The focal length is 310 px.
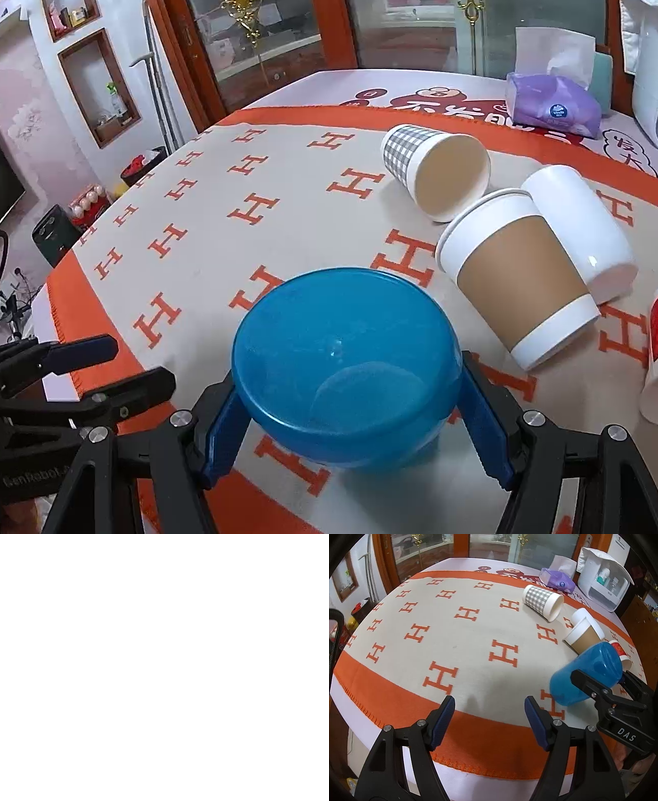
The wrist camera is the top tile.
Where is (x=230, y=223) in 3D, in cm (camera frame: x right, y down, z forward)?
(-10.4, -4.6, 31.5)

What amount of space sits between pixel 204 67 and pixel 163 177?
2.973 ft

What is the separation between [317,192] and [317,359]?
0.255 m

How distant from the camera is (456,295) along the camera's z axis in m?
0.196

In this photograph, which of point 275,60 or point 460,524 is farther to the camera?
point 275,60

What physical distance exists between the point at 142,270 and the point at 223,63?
1.405m

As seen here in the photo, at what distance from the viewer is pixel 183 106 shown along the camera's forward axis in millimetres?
1192

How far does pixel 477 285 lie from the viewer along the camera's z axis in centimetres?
15.2

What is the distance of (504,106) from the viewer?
0.402 meters

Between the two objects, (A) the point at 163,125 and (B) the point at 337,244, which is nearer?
(B) the point at 337,244

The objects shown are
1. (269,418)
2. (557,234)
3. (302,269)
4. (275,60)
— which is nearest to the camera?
(269,418)

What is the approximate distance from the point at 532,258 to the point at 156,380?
19.8 cm

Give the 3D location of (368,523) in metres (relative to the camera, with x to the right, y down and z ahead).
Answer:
(0.017, 0.129, 0.117)

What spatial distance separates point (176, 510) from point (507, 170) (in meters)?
0.354

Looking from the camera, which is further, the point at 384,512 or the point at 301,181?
the point at 301,181

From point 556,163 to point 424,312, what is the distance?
0.327 m

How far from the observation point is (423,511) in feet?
0.376

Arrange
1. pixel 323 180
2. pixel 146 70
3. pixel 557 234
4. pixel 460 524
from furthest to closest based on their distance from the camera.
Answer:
pixel 146 70, pixel 323 180, pixel 557 234, pixel 460 524

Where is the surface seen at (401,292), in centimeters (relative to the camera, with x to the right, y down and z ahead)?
(2.1, 0.8, 9.0)

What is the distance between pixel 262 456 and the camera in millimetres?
154

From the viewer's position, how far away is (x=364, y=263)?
0.769ft

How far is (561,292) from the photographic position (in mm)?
117

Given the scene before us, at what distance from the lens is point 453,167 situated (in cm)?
22.0
